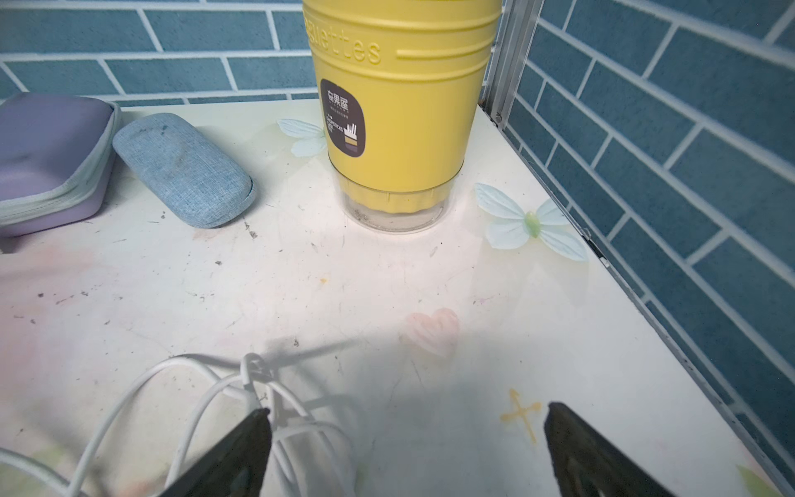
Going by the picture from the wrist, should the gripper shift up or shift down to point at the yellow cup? In this camera frame, the fingers aim at the yellow cup once they move up.
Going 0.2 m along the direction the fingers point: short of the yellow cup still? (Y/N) N.
